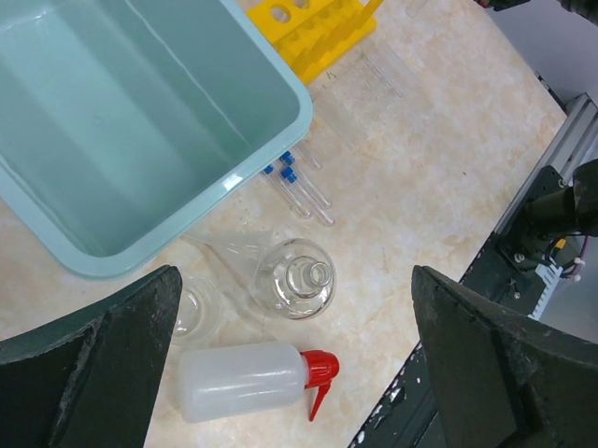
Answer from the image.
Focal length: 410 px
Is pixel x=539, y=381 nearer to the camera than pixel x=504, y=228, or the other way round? Pixel x=539, y=381.
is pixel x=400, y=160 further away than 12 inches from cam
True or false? True.
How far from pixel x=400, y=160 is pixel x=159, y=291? 17.9 inches.
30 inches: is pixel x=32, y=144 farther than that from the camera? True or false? False.
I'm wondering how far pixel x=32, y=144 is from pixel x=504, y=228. 23.0 inches.
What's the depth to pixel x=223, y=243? 16.2 inches.
